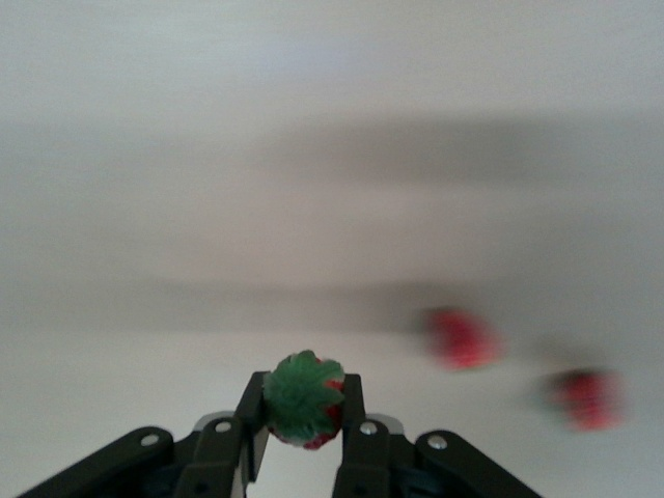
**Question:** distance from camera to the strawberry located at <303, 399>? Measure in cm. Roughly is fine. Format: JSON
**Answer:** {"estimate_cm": 13}

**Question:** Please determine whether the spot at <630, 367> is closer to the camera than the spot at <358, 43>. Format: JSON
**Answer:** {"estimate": false}

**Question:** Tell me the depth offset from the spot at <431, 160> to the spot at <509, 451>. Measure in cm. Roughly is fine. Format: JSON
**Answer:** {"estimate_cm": 8}

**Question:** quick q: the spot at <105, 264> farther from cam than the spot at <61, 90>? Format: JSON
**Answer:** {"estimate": true}

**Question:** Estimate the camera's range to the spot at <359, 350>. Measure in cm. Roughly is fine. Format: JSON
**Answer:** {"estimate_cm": 26}

